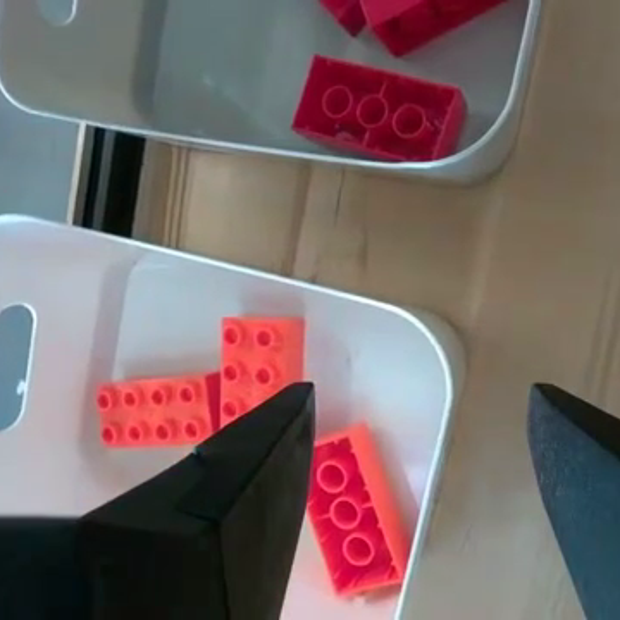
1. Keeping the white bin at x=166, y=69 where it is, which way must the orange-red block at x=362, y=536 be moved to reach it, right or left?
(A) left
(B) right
A
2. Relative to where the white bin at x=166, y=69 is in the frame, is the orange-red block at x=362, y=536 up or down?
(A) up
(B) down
B
